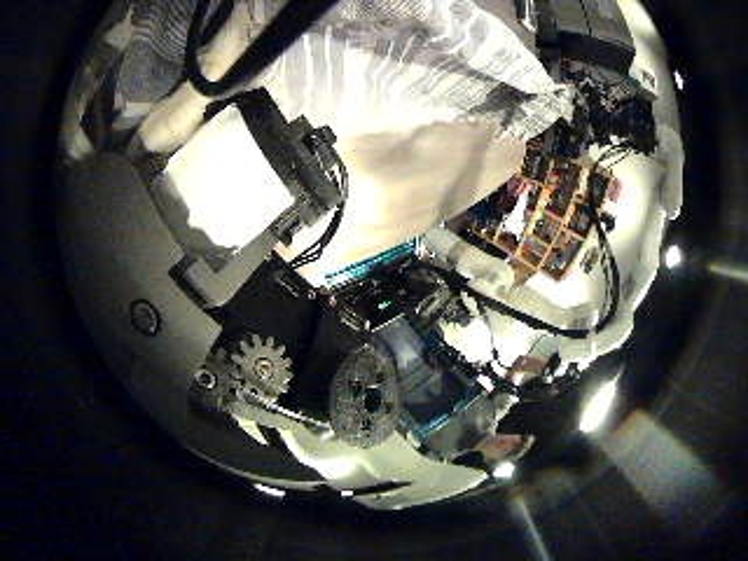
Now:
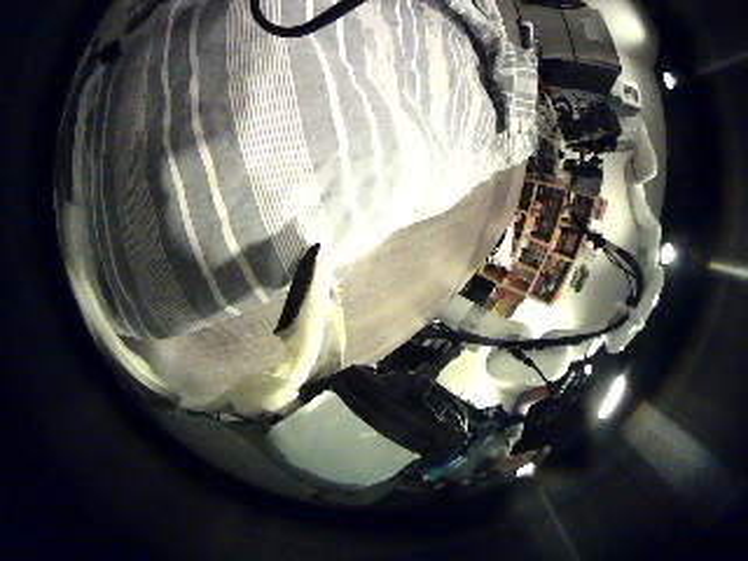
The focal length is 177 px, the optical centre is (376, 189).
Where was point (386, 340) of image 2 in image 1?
[372, 229]
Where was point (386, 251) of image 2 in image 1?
[364, 149]
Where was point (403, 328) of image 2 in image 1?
[386, 224]
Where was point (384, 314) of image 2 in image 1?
[367, 198]
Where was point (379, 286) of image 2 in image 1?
[361, 172]
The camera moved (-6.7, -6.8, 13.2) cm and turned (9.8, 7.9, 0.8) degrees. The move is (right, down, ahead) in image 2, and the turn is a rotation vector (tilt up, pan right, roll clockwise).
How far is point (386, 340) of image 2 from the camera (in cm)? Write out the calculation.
Match in image 1: (372, 229)
Lens distortion: too large to triangulate
Depth by eye ≈ 19.3 cm
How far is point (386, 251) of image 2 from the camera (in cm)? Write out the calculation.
Match in image 1: (364, 149)
Lens distortion: small
Without the rotation = (364, 149) rotated by (-9.8, -7.9, -0.8) degrees = (339, 180)
Shift in y = 180 − 251 = -71 px
Pixels from centre = 180 − 189 = -9 px
Depth = (focal length × move down − pixels from centre × move ahead) ÷ shift = (177 × (-6.8) − (-9) × 13.2) ÷ (-71) = (-1203.6 − (-118.8)) ÷ (-71) = -1084.8 ÷ (-71) = 15.3 cm
